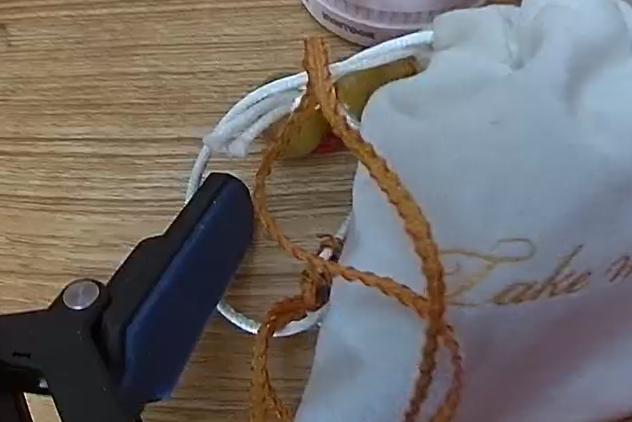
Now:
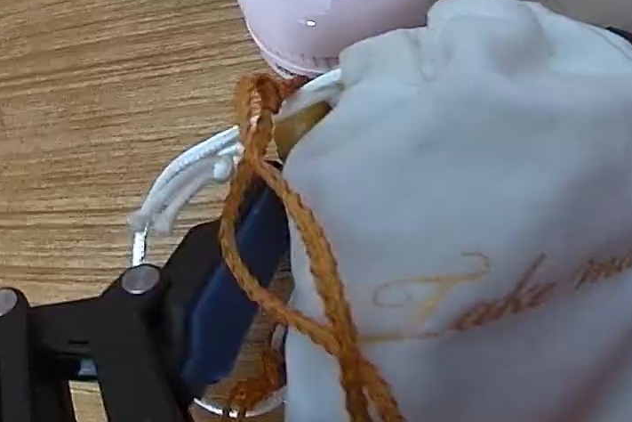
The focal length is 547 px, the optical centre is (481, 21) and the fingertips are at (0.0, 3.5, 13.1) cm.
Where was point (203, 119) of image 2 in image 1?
[237, 57]
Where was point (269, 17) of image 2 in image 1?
out of view
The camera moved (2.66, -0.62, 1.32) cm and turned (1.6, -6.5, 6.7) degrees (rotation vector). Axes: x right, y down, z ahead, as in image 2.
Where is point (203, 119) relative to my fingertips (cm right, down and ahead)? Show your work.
Same point in image 1: (237, 57)
Lens distortion: too large to triangulate
Depth ≈ 13.3 cm
Right of the camera ≈ -7.6 cm
Down from the camera ≈ 2.7 cm
Offset = (right, down, depth) - fingertips = (-7.6, 2.7, 13.3) - (0.0, 3.5, 13.1) = (-7.6, -0.8, 0.2) cm
Is that point where the fingertips would close? no
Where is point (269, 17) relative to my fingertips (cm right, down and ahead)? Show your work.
Same point in image 1: out of view, so can't triangulate
Depth ≈ 12.5 cm
Right of the camera ≈ -5.1 cm
Down from the camera ≈ -0.1 cm
Offset = (right, down, depth) - fingertips = (-5.1, -0.1, 12.5) - (0.0, 3.5, 13.1) = (-5.1, -3.6, -0.6) cm
Is that point where the fingertips would close? no
